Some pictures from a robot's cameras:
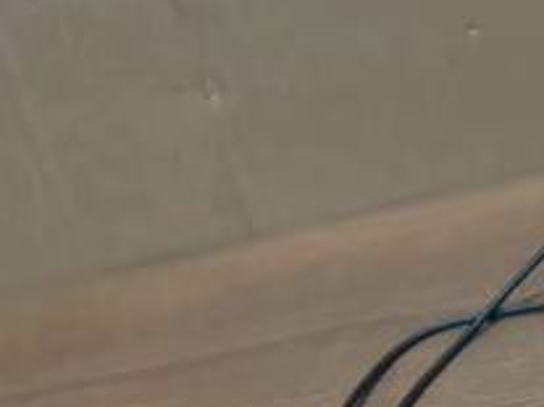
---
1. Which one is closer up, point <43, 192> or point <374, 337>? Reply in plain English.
Point <374, 337>, it seems.
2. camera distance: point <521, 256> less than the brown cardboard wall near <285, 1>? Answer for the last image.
yes
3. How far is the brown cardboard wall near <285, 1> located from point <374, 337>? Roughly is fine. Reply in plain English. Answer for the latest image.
They're about 25 cm apart.
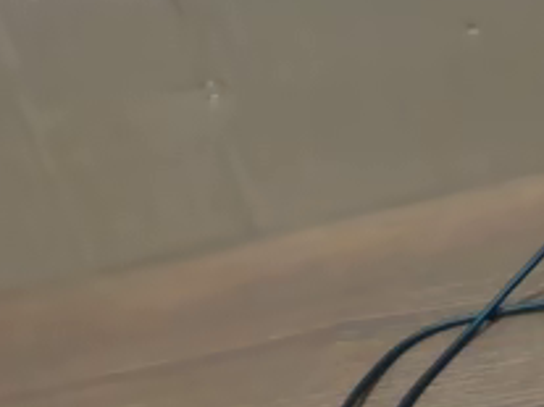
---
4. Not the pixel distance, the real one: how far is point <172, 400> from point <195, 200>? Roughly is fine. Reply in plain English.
It's about 21 cm.
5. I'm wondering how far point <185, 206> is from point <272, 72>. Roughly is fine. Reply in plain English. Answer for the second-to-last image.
~13 cm
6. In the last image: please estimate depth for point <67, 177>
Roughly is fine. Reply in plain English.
68 cm.
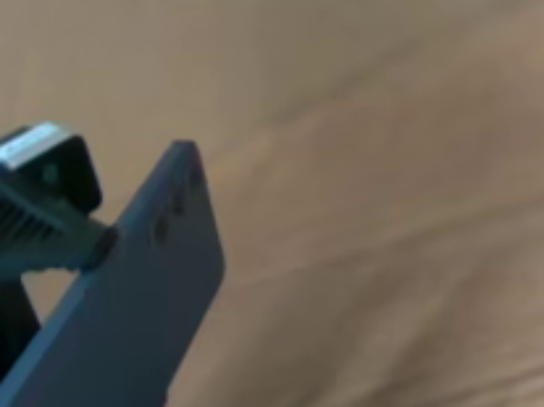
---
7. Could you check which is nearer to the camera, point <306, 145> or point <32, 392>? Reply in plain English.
Going with point <32, 392>.
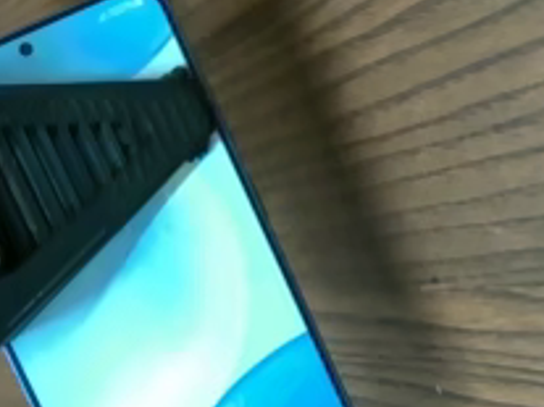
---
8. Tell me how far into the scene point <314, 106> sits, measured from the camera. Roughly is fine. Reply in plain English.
Somewhere near 26 cm.
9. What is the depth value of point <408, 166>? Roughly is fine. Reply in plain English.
Its depth is about 24 cm.
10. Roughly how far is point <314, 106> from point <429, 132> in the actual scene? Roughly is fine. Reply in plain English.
4 cm or so.
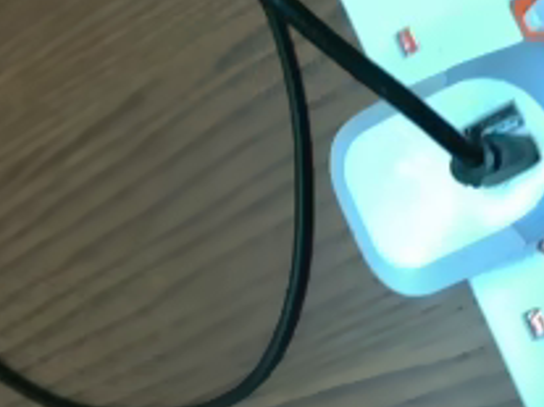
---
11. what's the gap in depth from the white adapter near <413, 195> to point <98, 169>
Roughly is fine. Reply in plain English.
My estimate is 11 cm.
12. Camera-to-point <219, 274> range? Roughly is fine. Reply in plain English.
Approximately 30 cm.
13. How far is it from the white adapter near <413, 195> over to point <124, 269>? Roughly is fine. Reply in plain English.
Around 14 cm.
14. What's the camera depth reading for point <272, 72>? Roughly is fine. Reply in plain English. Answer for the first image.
Roughly 62 cm.
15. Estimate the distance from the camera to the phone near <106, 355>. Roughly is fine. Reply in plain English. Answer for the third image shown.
The depth is 30 cm.
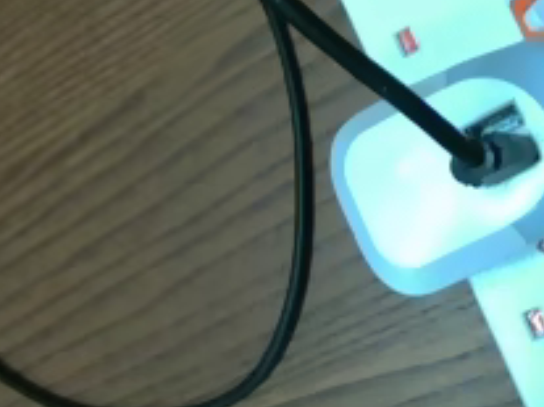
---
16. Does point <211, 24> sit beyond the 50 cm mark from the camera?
no
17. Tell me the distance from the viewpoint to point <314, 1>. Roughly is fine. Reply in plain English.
Approximately 28 cm.
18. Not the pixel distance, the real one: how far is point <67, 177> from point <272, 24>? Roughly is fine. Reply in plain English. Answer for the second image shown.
Around 21 cm.
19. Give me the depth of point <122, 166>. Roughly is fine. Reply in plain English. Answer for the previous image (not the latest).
32 cm from the camera.
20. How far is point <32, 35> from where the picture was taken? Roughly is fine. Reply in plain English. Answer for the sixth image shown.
Its depth is about 34 cm.
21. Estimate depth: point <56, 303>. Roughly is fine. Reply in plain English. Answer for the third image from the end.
About 22 cm.
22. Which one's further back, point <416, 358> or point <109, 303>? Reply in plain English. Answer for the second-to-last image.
That would be point <109, 303>.
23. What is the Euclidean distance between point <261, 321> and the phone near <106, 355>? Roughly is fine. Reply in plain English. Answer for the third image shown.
My estimate is 30 cm.
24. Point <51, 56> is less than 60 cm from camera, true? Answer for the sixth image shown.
yes
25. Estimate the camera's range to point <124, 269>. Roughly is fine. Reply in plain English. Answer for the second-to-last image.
32 cm from the camera.
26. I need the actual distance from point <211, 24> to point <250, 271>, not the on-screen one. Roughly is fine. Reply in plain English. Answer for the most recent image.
~9 cm
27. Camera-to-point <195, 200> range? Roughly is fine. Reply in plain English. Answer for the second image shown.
It's about 67 cm away.
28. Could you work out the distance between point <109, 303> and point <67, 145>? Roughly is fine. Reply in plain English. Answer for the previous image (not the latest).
Somewhere around 6 cm.
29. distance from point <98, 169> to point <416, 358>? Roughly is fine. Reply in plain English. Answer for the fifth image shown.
14 cm
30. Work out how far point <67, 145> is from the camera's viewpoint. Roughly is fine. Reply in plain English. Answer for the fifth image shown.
Approximately 33 cm.
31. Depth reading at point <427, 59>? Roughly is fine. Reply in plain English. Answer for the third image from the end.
It's about 22 cm away.
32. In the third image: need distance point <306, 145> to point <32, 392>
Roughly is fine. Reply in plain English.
Approximately 43 cm.
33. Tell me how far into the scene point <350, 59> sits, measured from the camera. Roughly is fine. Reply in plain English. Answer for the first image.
The camera is 61 cm from point <350, 59>.
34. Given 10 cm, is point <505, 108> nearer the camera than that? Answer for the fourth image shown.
no
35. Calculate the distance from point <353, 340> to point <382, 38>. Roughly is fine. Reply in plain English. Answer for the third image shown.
I'd say 23 cm.
